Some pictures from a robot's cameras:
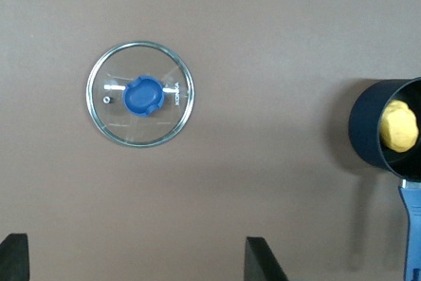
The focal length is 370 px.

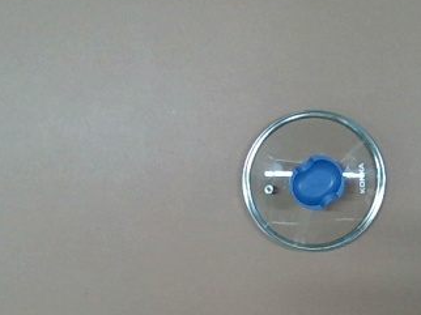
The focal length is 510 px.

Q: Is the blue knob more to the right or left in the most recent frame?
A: right
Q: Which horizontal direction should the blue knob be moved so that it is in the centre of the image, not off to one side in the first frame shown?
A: right
